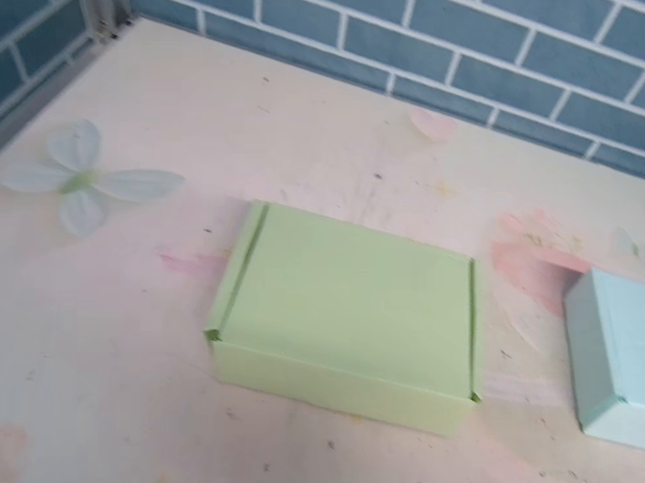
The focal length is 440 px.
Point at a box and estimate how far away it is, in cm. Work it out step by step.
Pixel: (345, 321)
Edges: (220, 285), (480, 350)
Apparent size = sqrt((480 - 220)**2 + (350 - 285)**2) = 268 px
Actual size ~ 15.8 cm
Depth = focal length * actual size / apparent size = 440 * 15.8 / 268 = 25.9 cm
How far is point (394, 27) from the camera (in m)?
0.467
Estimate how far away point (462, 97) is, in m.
0.511
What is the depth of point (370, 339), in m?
0.258
